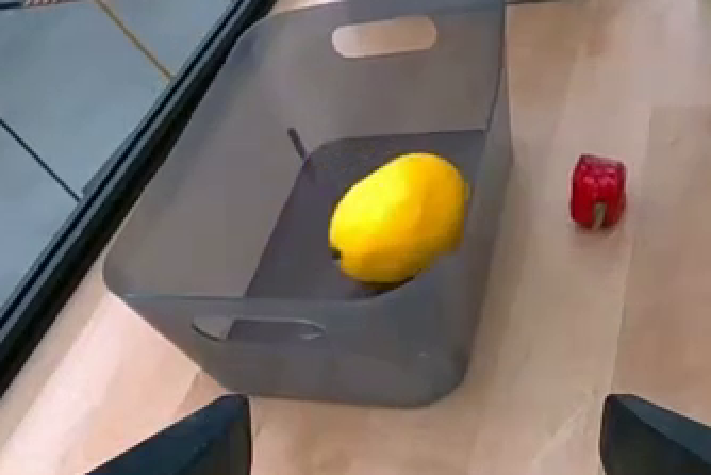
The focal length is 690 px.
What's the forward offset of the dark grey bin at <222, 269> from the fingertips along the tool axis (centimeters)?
Roughly 23.3 centimeters ahead of the tips.
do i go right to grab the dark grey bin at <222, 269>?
Nope
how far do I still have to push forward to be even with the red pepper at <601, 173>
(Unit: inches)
Close to 8.3 inches.
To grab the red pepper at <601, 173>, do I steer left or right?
My answer: right.
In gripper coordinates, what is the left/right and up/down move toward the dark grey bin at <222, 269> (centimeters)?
It's 8.3 centimeters left and 3.8 centimeters down in the gripper's frame.
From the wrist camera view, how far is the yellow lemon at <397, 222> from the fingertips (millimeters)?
Around 185 millimeters to the yellow lemon at <397, 222>.
